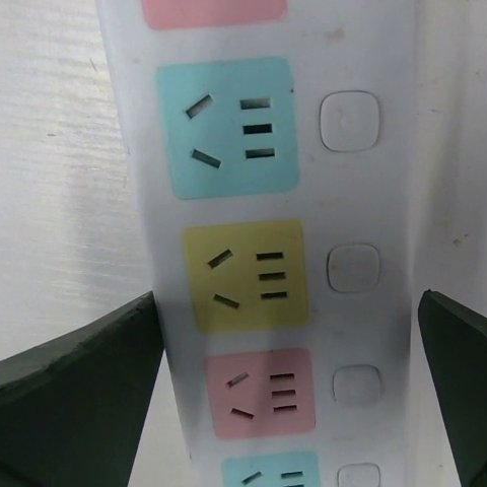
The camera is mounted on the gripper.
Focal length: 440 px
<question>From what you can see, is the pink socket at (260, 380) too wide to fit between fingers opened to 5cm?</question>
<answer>no</answer>
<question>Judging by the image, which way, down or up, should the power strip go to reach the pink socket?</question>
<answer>down</answer>
